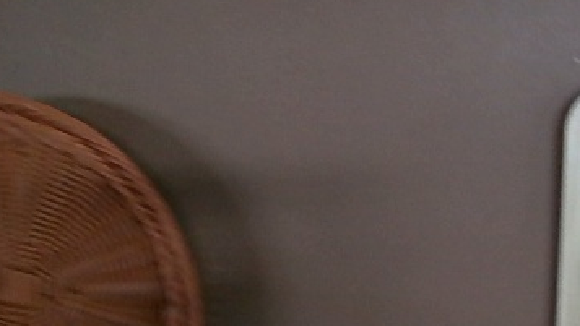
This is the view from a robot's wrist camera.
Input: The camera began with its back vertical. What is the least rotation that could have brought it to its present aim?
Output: 79°.
